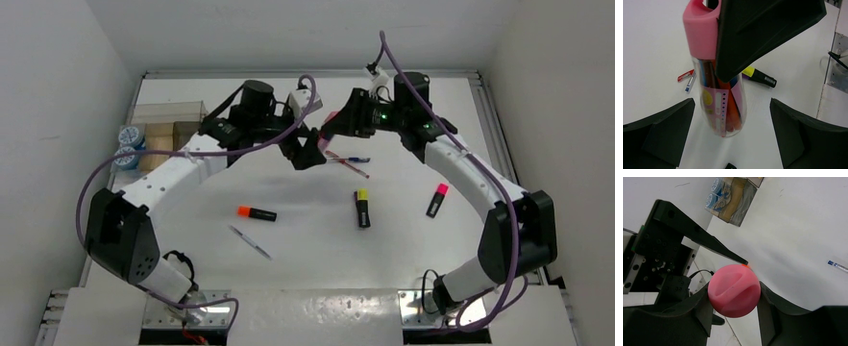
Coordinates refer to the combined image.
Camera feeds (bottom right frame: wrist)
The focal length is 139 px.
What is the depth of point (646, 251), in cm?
14.5
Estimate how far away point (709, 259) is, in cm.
68.4
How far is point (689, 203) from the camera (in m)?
0.714
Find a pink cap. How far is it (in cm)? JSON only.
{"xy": [728, 284], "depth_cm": 10.8}
